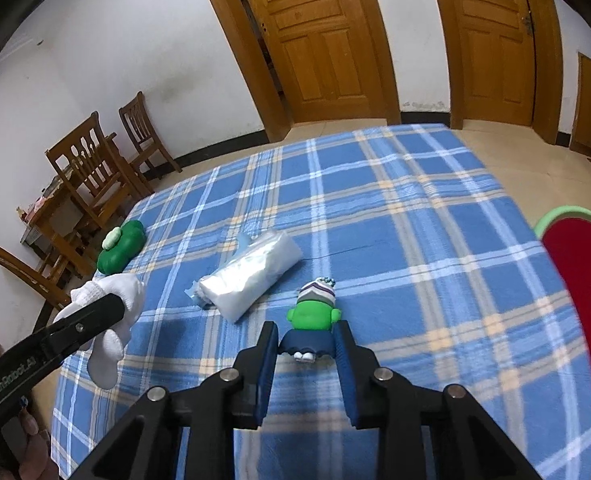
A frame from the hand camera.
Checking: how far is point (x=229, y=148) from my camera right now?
1950 millimeters
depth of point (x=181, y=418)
59 millimeters
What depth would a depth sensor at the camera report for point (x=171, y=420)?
57 millimeters
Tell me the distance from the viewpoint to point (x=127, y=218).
399 millimeters
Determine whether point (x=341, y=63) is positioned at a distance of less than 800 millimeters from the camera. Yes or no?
no
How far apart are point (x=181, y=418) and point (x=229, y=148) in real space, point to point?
2135 millimeters
